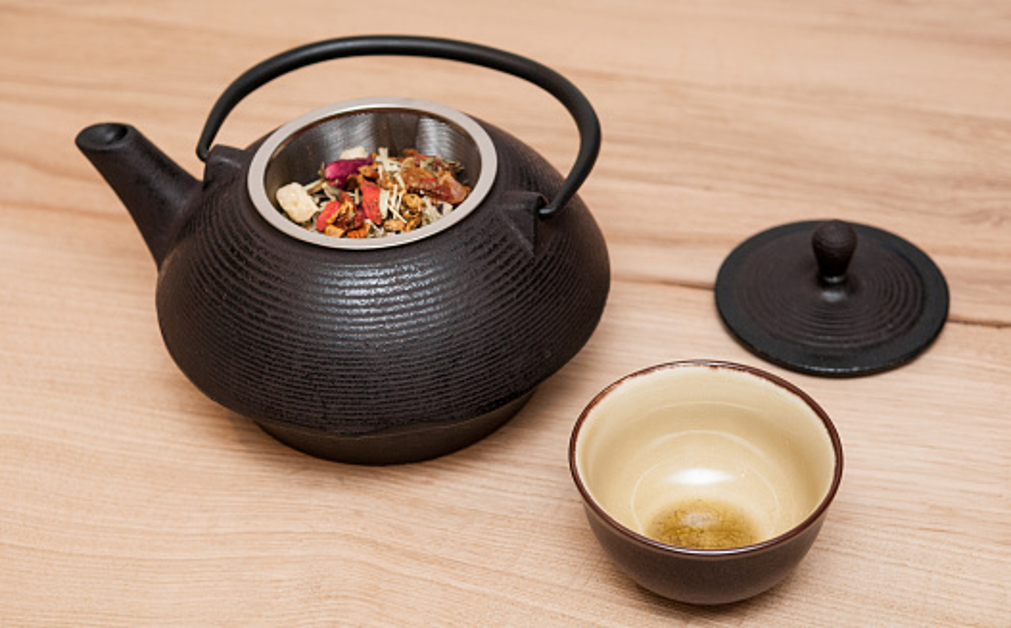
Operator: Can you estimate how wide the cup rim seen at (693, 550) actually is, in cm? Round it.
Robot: 8 centimetres.
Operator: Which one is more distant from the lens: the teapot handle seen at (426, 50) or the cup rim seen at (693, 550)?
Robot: The teapot handle.
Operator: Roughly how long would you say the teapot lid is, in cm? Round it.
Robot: 8 centimetres.
